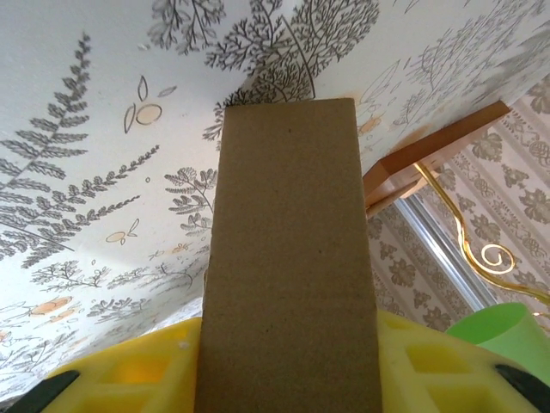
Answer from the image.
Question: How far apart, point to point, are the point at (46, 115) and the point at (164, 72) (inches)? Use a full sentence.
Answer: The straight-line distance between the point at (46, 115) and the point at (164, 72) is 1.1 inches.

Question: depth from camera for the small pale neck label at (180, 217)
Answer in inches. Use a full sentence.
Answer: This image doesn't seem to have a small pale neck label in it.

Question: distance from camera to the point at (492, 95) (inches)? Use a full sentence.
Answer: From the viewpoint of this photo, the point at (492, 95) is 13.5 inches away.

